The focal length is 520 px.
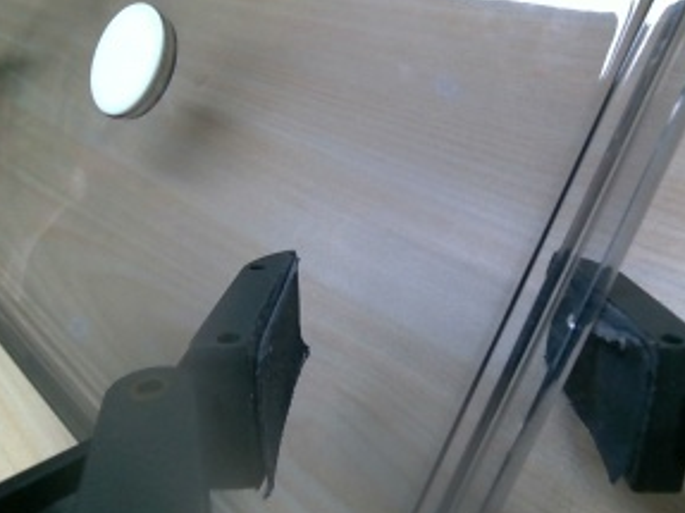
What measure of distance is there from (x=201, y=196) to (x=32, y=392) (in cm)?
8.3

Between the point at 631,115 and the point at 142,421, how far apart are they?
102mm

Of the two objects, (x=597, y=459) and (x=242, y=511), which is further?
(x=242, y=511)

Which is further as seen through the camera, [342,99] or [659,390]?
[342,99]

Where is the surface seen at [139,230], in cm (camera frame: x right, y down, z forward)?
(-6.8, -0.9, 18.1)

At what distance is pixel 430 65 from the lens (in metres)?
0.15

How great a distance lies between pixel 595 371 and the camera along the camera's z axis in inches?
2.94

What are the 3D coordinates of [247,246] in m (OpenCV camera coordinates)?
(-0.028, -0.003, 0.156)

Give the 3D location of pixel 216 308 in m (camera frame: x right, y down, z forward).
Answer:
(-0.020, 0.008, 0.083)

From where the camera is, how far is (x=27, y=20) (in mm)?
293

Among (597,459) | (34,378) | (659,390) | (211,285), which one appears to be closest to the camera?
(659,390)

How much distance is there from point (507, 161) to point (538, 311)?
0.156ft

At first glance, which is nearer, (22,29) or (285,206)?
(285,206)

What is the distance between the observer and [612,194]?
0.10 m

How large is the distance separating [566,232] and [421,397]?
4.8cm

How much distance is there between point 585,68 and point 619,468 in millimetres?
101

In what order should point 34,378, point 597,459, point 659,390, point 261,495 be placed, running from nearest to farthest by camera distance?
point 659,390, point 597,459, point 261,495, point 34,378

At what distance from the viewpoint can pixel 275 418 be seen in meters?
0.08

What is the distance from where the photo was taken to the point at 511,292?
0.12 meters

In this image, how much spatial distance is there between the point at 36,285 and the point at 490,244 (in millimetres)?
162

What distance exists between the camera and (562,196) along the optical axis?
0.11 meters

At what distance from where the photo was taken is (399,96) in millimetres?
153

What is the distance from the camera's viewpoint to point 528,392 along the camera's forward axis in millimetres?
103
